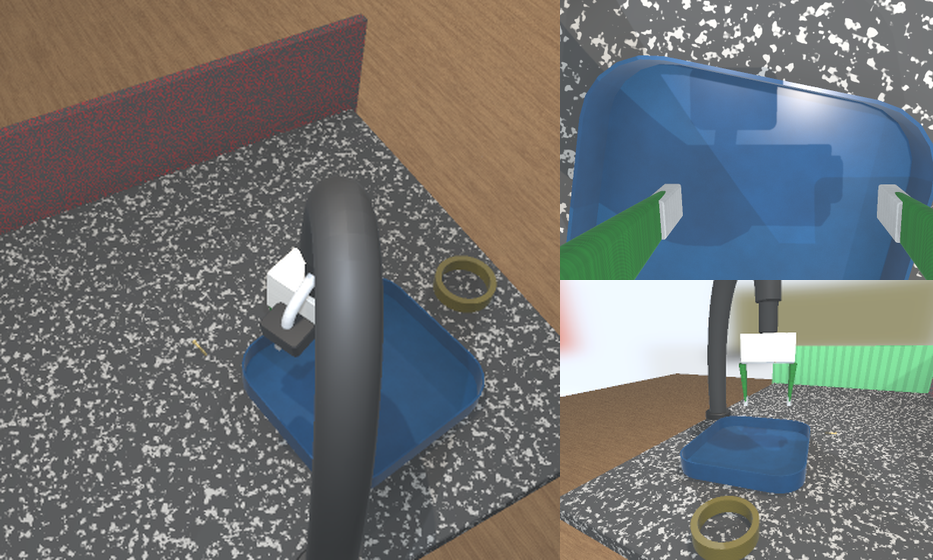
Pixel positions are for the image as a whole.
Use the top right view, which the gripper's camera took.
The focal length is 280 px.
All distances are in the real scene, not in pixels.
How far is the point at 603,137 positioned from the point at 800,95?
0.549 feet

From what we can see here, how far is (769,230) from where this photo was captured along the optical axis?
246 mm

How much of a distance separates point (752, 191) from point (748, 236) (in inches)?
1.67

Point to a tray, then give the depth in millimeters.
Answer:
(750,189), 242 millimeters

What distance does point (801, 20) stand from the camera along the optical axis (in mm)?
218

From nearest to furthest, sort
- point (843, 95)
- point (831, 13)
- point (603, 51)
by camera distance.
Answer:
point (843, 95) < point (831, 13) < point (603, 51)

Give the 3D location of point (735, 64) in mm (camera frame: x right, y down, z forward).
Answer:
(-9, -61, 229)

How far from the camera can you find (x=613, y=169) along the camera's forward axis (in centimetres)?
25.2

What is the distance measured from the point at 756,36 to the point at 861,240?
0.19 m

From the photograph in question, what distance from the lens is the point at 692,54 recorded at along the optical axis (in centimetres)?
23.1

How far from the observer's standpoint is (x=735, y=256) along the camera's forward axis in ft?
0.83

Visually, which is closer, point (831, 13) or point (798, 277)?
point (831, 13)

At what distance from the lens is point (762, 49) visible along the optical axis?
22.5cm

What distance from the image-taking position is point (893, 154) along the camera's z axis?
8.81 inches

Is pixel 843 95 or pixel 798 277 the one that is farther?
pixel 798 277

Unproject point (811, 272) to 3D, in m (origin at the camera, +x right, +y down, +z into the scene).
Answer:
(0.058, 0.116, 0.248)

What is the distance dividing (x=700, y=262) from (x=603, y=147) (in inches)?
5.19

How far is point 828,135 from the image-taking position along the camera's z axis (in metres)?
0.23
